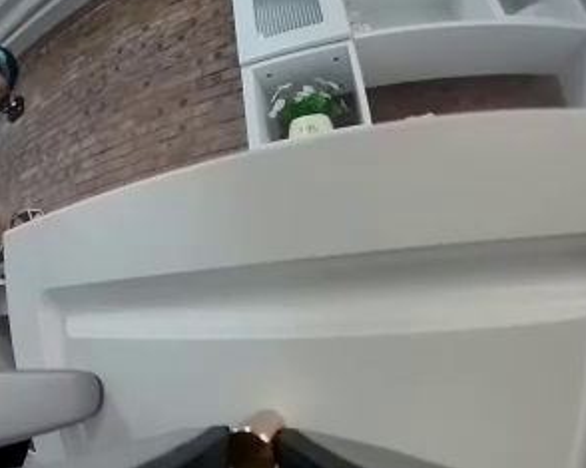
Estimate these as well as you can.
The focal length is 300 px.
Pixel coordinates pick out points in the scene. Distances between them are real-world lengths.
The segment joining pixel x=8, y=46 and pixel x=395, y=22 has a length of 244.2 cm.
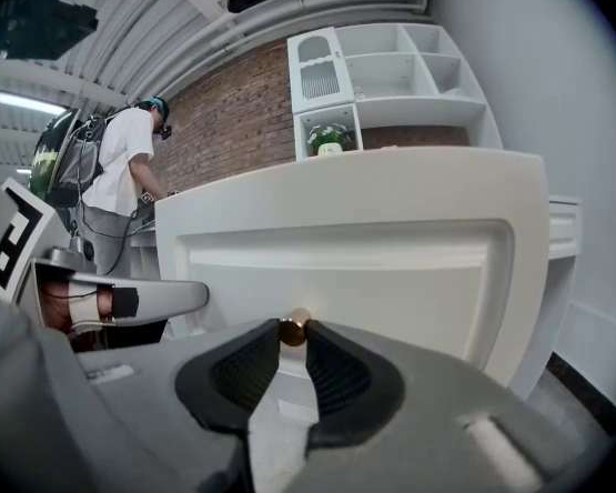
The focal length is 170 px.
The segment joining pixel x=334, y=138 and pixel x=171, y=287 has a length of 82.6 cm.
